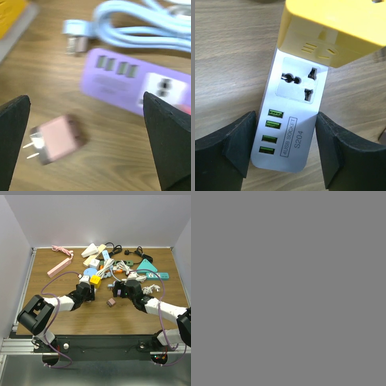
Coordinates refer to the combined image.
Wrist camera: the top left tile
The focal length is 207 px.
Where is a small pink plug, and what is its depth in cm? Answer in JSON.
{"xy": [55, 139], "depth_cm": 21.1}
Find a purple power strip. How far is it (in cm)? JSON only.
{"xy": [159, 86], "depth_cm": 18.5}
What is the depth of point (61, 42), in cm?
25.4
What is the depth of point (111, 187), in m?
0.217
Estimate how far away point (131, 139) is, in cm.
21.9
